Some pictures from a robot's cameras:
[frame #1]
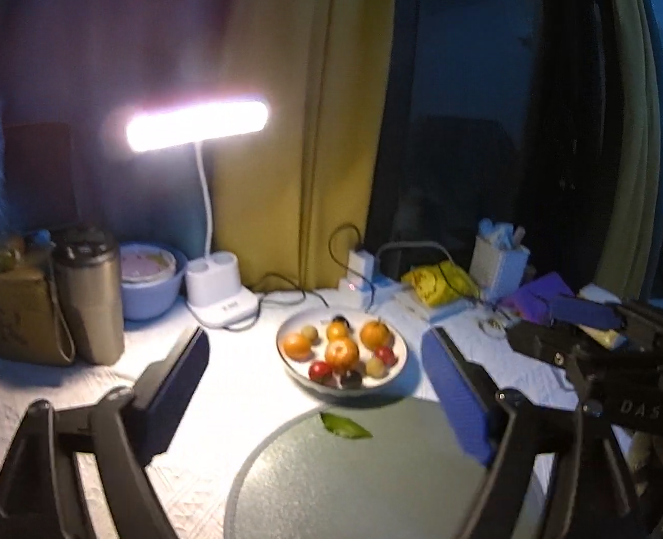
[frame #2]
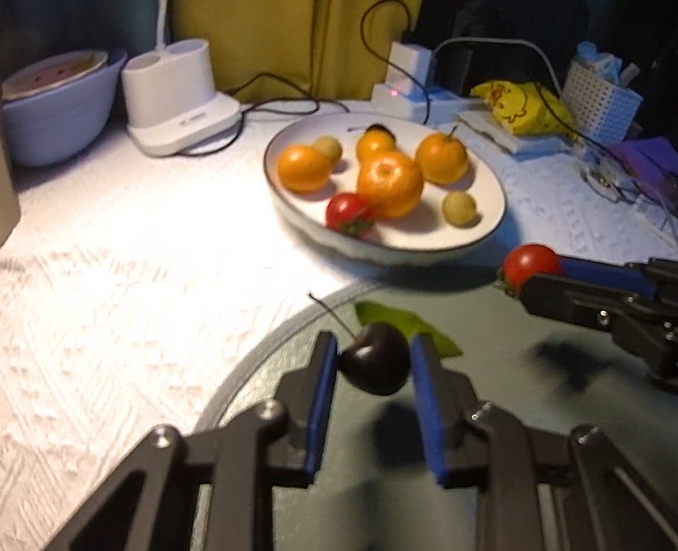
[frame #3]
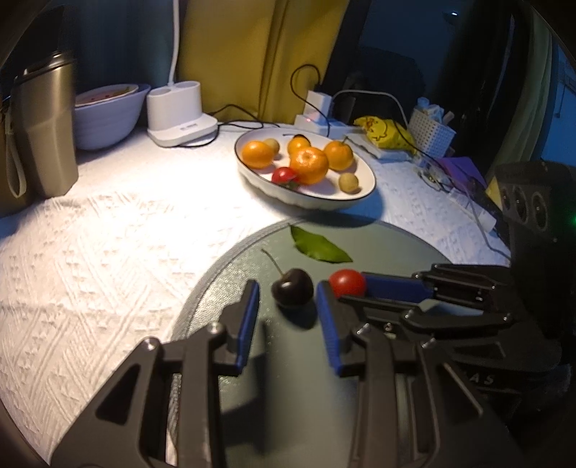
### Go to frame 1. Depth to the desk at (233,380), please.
0.357 meters

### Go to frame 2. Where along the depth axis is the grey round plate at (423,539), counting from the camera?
0.113 meters

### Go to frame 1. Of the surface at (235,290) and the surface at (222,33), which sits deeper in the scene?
The surface at (235,290)

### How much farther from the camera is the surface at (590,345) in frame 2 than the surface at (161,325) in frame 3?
0.070 meters

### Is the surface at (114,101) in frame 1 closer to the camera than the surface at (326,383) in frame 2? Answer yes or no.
No

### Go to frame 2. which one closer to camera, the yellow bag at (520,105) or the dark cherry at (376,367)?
The dark cherry

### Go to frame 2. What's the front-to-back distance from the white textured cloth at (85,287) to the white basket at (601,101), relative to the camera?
0.175 meters

